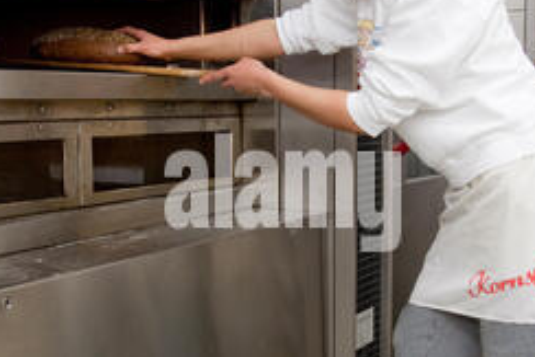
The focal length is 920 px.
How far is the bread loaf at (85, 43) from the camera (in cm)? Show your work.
Edge pixels: (34, 41), (132, 43)
True size ≈ 18.9 cm
Size in pixels = √((132 - 34)² + (43 - 41)²) = 98 px
Distance = focal length · true size / size in pixels = 920 · 18.9 / 98 = 177.4 cm
